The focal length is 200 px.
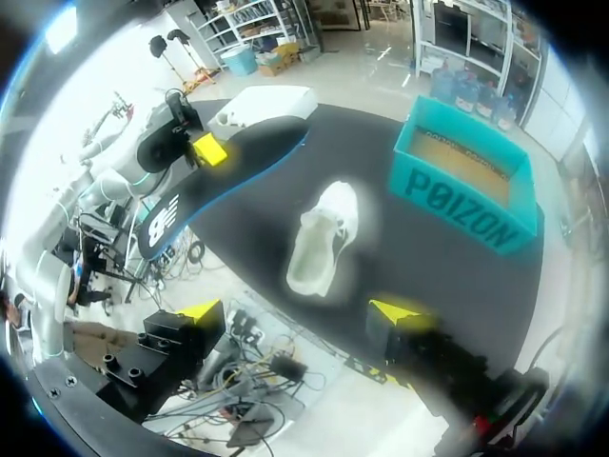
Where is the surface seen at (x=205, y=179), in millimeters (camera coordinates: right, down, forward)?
(-98, -55, 193)

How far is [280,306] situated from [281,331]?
704 mm

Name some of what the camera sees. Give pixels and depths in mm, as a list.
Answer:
- teal shoebox (466, 187): 286 mm

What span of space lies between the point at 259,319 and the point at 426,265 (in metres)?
0.99

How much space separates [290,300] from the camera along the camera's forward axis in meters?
0.46

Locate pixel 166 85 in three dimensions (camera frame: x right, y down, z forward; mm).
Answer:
(-2943, -3261, 2858)

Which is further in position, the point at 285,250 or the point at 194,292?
the point at 194,292

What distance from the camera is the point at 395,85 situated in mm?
1759

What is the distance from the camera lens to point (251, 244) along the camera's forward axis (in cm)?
55.1

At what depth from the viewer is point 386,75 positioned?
186.6cm

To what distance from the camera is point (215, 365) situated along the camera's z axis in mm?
886

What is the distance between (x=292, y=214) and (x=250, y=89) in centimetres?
68.0

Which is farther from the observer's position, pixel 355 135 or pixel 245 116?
pixel 245 116

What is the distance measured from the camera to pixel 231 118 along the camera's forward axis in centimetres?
66.7

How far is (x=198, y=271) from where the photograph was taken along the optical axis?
1497mm

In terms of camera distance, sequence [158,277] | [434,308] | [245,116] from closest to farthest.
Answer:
[434,308], [245,116], [158,277]

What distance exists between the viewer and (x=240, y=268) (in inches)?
21.09

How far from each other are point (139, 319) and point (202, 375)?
1340mm
